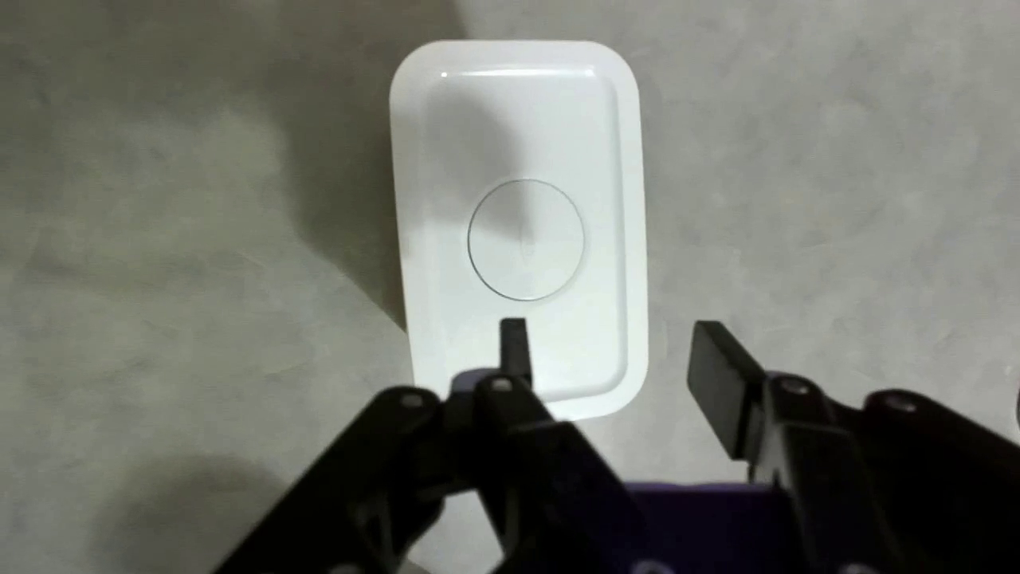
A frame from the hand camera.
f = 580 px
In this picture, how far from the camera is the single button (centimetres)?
roughly 24.1 cm

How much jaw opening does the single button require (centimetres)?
roughly 4.9 cm

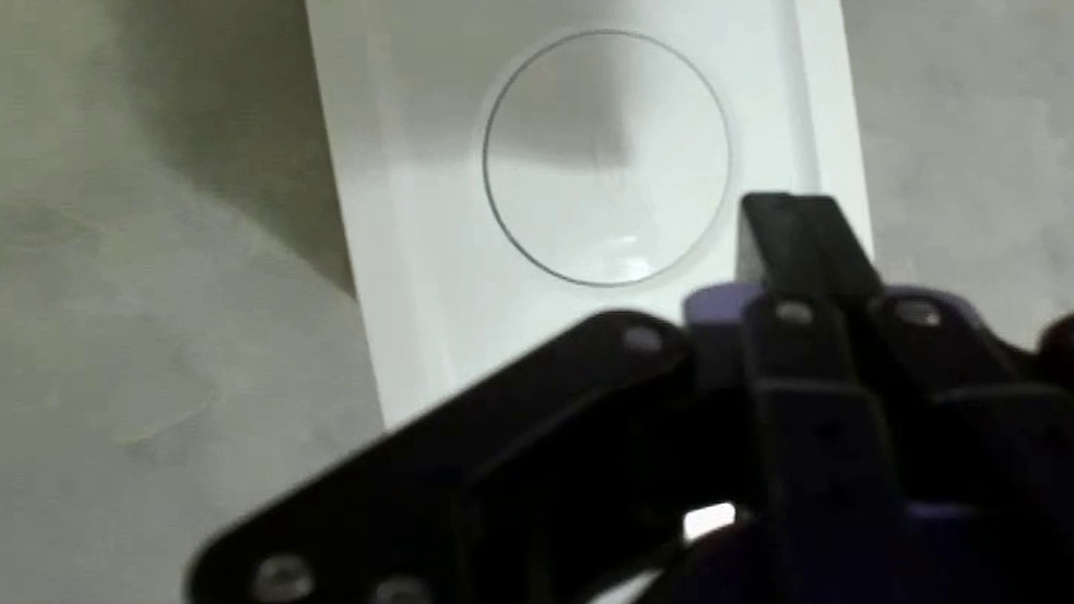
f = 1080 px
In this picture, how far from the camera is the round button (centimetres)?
roughly 21.2 cm

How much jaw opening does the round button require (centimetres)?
roughly 4.9 cm

